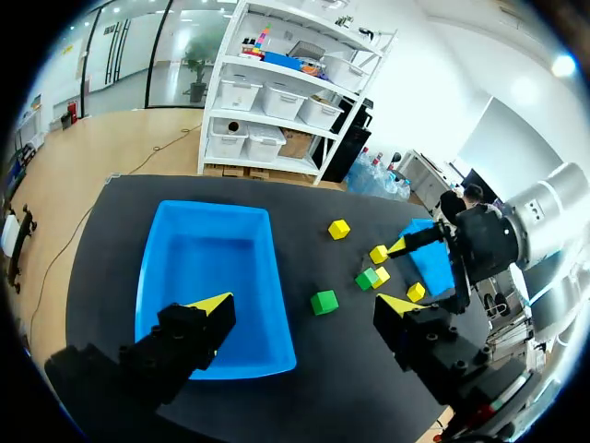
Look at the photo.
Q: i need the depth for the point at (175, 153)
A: 1.41 m.
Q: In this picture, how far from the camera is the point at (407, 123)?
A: 2.11 m.
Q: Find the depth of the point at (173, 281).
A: 0.23 m.
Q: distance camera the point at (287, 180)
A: 1.80 m.
